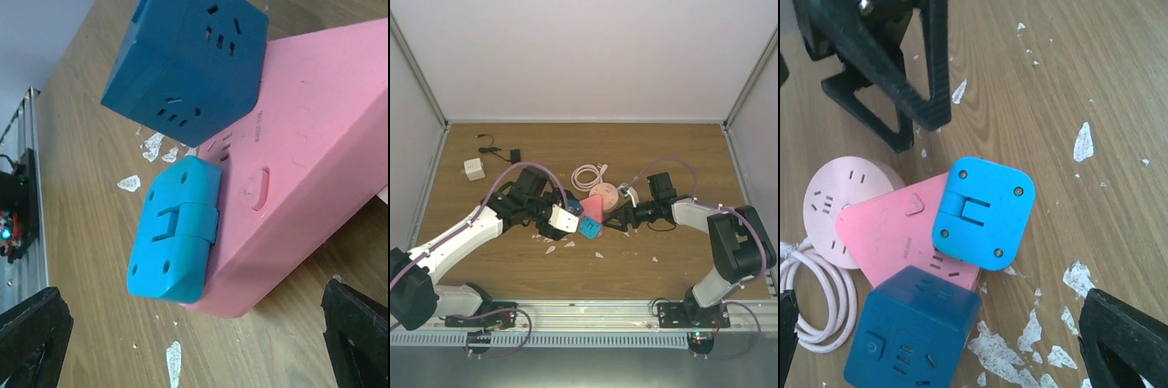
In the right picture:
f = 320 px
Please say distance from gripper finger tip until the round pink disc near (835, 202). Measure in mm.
Distance is 215mm.

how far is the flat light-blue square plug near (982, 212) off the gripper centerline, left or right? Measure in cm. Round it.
Probably 3cm right.

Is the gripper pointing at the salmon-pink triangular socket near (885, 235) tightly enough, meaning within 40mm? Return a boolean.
False

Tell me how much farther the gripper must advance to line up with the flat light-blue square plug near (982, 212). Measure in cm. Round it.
The flat light-blue square plug near (982, 212): 10cm.

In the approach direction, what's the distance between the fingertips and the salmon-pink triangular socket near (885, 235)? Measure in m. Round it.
The salmon-pink triangular socket near (885, 235) is 0.13m ahead.

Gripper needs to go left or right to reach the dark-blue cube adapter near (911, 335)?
I'm going with left.

